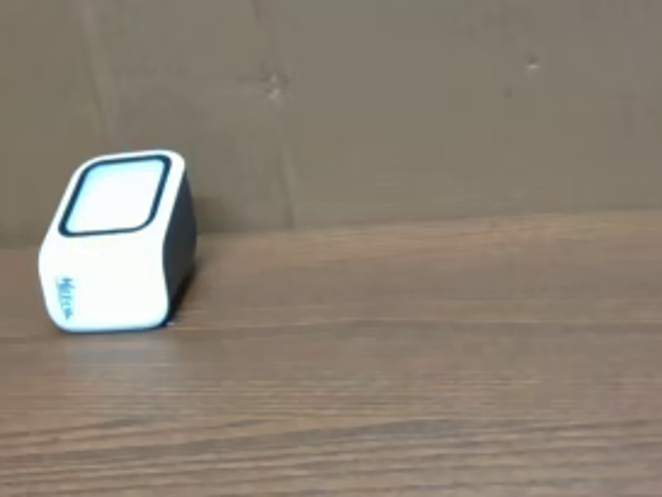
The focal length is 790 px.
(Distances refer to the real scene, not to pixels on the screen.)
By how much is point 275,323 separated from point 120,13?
0.280 meters

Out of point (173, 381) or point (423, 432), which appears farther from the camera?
point (173, 381)

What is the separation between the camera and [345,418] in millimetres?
414

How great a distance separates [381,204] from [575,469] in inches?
12.34

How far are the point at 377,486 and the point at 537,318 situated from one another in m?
0.167

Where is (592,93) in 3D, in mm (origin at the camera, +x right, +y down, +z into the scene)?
(184, -110, 568)

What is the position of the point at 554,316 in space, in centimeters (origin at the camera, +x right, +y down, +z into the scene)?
(13.3, 4.1, 48.0)

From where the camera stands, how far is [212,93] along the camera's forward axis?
0.620m

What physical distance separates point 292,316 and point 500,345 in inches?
5.44

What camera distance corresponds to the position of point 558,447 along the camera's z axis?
0.374m

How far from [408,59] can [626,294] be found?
0.743 feet

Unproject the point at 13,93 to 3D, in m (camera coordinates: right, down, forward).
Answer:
(-0.269, -0.131, 0.654)

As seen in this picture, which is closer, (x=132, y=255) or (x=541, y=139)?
(x=132, y=255)

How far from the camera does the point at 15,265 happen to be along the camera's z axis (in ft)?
2.168

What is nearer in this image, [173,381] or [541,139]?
[173,381]

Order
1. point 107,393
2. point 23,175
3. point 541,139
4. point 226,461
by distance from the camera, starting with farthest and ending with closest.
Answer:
point 23,175 > point 541,139 > point 107,393 > point 226,461

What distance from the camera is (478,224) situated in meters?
0.615

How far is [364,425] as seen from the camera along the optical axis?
0.406m

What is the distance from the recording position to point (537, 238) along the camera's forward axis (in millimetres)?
575

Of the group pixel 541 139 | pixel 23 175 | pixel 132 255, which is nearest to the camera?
pixel 132 255

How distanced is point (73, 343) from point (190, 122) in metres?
0.208

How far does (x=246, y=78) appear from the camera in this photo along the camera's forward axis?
0.610 meters

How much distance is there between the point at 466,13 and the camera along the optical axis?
56.0 cm
